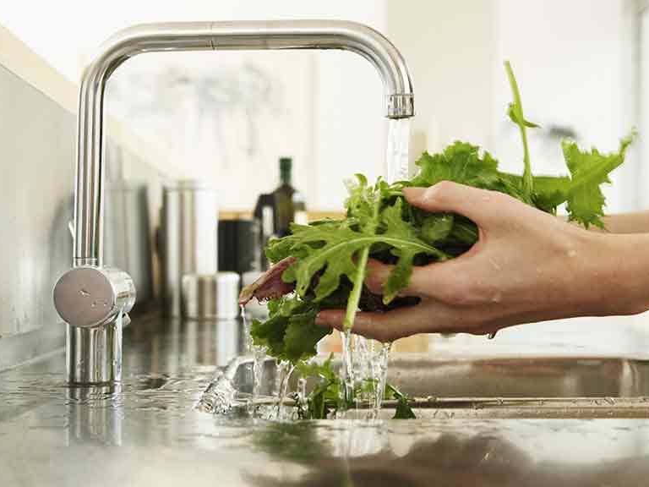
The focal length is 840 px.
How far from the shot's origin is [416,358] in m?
1.13

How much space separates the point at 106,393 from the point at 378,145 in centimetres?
373

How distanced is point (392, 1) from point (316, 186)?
113 cm

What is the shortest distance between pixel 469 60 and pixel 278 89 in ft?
3.56

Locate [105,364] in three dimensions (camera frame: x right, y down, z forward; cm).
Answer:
(-21, 11, 78)

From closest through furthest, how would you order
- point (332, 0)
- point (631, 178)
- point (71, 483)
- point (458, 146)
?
point (71, 483) → point (458, 146) → point (332, 0) → point (631, 178)

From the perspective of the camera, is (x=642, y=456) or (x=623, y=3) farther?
(x=623, y=3)

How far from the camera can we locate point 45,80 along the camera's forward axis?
3.72 ft

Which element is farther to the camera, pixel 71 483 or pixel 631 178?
pixel 631 178

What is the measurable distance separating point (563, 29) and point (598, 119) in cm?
56

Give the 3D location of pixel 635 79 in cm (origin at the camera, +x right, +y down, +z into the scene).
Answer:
(184, -97, 498)

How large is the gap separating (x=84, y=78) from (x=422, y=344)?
2.56ft

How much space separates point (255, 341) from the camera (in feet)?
2.00

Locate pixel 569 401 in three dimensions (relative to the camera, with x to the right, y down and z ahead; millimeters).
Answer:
(294, 189, 1009)

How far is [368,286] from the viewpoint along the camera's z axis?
1.72ft

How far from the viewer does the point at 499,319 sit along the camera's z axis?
1.74 feet

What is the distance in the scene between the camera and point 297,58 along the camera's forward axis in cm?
464

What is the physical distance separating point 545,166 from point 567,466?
475cm

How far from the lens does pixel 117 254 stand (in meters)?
1.72

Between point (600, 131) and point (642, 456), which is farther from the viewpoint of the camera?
point (600, 131)

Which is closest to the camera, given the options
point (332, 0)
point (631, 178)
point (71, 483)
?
point (71, 483)

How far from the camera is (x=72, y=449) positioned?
19.7 inches

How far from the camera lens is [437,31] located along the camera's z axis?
4.72 m
